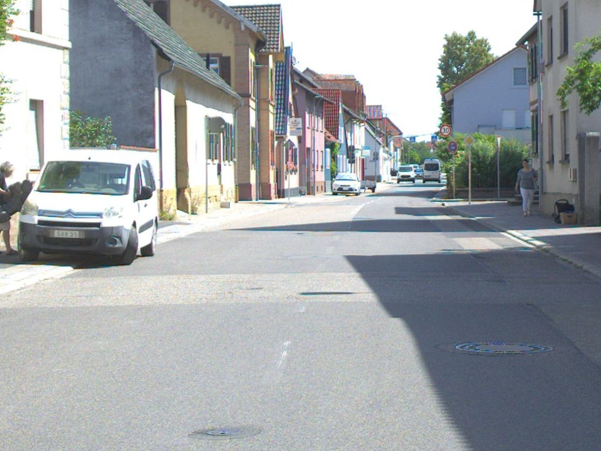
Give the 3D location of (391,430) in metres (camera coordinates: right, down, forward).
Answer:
(0.51, 1.13, 10.30)

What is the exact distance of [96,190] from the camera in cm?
2836

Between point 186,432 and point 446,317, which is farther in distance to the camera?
point 446,317

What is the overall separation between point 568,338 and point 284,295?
534 cm

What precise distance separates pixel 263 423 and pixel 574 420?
182 centimetres

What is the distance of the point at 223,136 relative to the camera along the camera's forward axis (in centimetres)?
6423

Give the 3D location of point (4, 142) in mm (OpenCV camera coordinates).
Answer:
(-4958, -1377, 30856)

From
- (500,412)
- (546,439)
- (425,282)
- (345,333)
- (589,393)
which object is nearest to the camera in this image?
(546,439)

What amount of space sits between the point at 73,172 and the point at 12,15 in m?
2.73

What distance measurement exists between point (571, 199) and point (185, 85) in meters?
11.8

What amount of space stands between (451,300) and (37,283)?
5.91 metres

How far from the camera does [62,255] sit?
28503mm

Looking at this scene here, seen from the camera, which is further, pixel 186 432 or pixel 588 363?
pixel 588 363

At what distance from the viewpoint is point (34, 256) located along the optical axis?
28288 millimetres

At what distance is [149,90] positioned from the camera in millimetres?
50169

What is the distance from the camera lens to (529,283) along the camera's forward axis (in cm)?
2214

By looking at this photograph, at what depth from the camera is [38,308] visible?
63.2ft

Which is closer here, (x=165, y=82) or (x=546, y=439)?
(x=546, y=439)

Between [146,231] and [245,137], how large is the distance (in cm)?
4576

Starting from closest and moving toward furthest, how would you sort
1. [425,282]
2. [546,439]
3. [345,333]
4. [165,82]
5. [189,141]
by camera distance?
[546,439]
[345,333]
[425,282]
[165,82]
[189,141]

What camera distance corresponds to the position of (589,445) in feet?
32.0

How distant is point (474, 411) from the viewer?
11.1 metres

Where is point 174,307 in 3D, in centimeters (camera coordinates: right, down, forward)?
(-130, 84, 1903)
